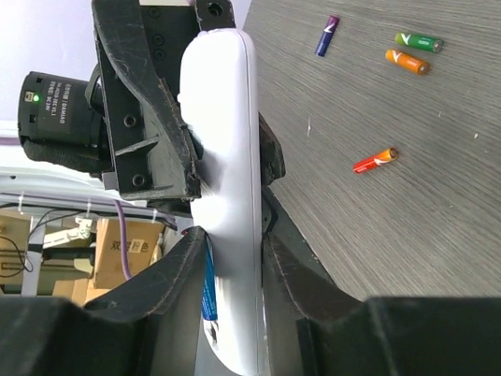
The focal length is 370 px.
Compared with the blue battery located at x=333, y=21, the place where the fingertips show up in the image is lower.
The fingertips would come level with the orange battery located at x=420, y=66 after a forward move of 6.7 in.
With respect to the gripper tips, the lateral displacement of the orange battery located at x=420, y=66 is 5.5 in right.
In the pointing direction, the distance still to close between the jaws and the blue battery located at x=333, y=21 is 12.1 in.
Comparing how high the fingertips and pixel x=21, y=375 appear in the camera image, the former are higher.
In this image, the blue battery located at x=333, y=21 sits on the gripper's right.
